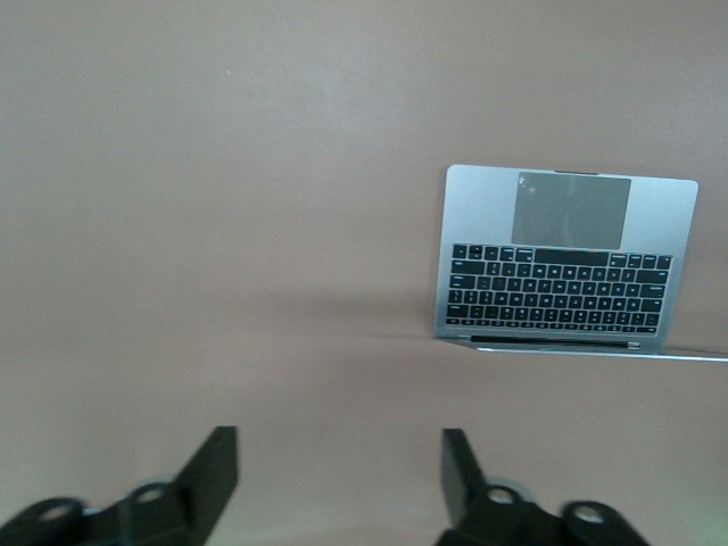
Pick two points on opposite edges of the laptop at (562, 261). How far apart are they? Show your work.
Real size: about 30.1 cm
Endpoints: (440, 256), (681, 266)
Size in pixels = sqrt((681 - 440)^2 + (266 - 256)^2) = 241 px
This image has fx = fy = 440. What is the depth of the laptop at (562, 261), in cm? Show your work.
Depth = focal length * real size / size in pixels = 440 * 30.1 / 241 = 55.0 cm
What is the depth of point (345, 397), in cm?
56.7
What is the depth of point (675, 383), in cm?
57.8
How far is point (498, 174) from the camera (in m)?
0.508
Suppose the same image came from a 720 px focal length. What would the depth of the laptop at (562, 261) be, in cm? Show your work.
Depth = focal length * real size / size in pixels = 720 * 30.1 / 241 = 89.9 cm
